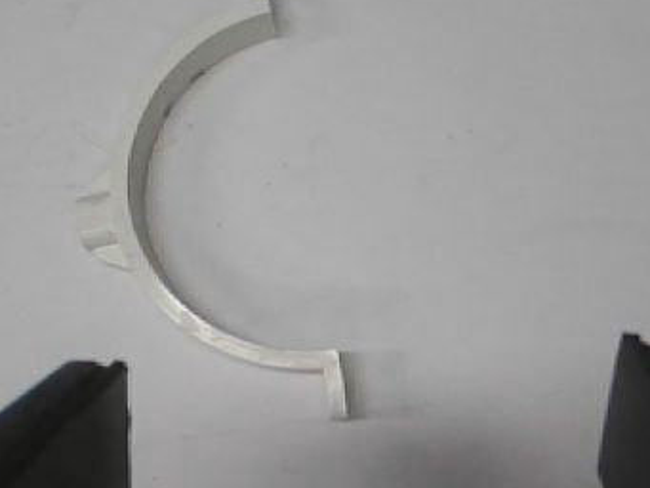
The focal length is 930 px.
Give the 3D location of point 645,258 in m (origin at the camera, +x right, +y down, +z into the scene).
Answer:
(0.105, 0.005, 0.303)

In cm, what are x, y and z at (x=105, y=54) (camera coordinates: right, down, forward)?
(-7.7, -6.7, 32.9)

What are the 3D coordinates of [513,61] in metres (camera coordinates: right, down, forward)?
(0.066, -0.063, 0.320)

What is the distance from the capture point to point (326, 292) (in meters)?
0.308

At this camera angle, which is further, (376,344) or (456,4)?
(456,4)

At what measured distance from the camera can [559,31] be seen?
1.053 feet

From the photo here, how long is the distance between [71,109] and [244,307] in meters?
0.093

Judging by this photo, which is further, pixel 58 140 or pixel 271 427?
pixel 58 140

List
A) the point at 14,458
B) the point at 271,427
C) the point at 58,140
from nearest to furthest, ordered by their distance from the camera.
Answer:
the point at 14,458 < the point at 271,427 < the point at 58,140

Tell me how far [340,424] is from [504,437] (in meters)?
0.052

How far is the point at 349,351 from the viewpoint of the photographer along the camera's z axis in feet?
0.996

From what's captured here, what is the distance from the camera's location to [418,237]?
0.310m

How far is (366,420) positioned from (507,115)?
4.44 inches

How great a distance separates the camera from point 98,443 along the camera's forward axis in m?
0.109

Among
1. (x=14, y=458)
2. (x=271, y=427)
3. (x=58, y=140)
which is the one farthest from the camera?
(x=58, y=140)

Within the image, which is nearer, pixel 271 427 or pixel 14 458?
pixel 14 458

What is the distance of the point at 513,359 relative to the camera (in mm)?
300

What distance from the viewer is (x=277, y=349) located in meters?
0.305

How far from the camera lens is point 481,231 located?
1.013 ft

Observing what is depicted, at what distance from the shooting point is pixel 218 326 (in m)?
0.306

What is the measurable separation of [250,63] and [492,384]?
137 millimetres

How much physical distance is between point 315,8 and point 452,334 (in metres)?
0.124

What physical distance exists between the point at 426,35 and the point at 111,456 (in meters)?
0.240
